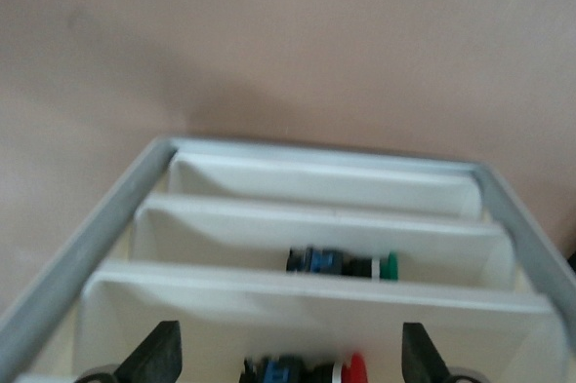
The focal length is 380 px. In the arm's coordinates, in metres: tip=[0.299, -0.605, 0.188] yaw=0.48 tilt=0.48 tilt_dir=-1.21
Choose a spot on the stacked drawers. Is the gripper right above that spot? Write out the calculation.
Stacked drawers: pixel (321, 300)
Where the gripper would land: (291, 343)
Gap right in the picture ≈ 0.012 m
Gap up in the picture ≈ -0.012 m (measured parallel to the ground, though from here the point appears above the landing spot)
Picture right, in the arm's axes = (cos(yaw), sin(yaw)) = (cos(0.48), sin(0.48)) = (0.887, 0.462)
Picture up, in the arm's axes = (-sin(yaw), cos(yaw)) = (-0.462, 0.887)
Move = gap right × picture right + gap up × picture up = 0.012 × (0.887, 0.462) + (-0.012) × (-0.462, 0.887) = (0.016, -0.005) m
Target = tip + move = (0.299, -0.605) + (0.016, -0.005) = (0.315, -0.610) m
Length of the move = √(0.016² + (-0.005)²) = 0.017 m
Lined up (within 0.02 m)? 0.017 < 0.02, so yes
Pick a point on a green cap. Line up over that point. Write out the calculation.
Green cap: pixel (342, 262)
Where the gripper would land: (291, 343)
Gap right in the picture ≈ 0.024 m
Gap up in the picture ≈ -0.039 m (measured parallel to the ground, though from here the point appears above the landing spot)
Picture right, in the arm's axes = (cos(yaw), sin(yaw)) = (cos(0.48), sin(0.48)) = (0.887, 0.462)
Picture up, in the arm's axes = (-sin(yaw), cos(yaw)) = (-0.462, 0.887)
Move = gap right × picture right + gap up × picture up = 0.024 × (0.887, 0.462) + (-0.039) × (-0.462, 0.887) = (0.039, -0.024) m
Target = tip + move = (0.299, -0.605) + (0.039, -0.024) = (0.338, -0.629) m
Length of the move = √(0.039² + (-0.024)²) = 0.046 m
Already lined up (within 0.02 m)? 0.046 ≥ 0.02, so no
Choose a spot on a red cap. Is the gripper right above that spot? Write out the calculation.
Red cap: pixel (356, 375)
Where the gripper would land: (291, 343)
Gap right in the picture ≈ 0.032 m
Gap up in the picture ≈ -0.069 m
Picture right, in the arm's axes = (cos(yaw), sin(yaw)) = (cos(0.48), sin(0.48)) = (0.887, 0.462)
Picture up, in the arm's axes = (-sin(yaw), cos(yaw)) = (-0.462, 0.887)
Move = gap right × picture right + gap up × picture up = 0.032 × (0.887, 0.462) + (-0.069) × (-0.462, 0.887) = (0.060, -0.046) m
Target = tip + move = (0.299, -0.605) + (0.060, -0.046) = (0.359, -0.651) m
Length of the move = √(0.060² + (-0.046)²) = 0.076 m
Lined up (within 0.02 m)? 0.076 ≥ 0.02, so no
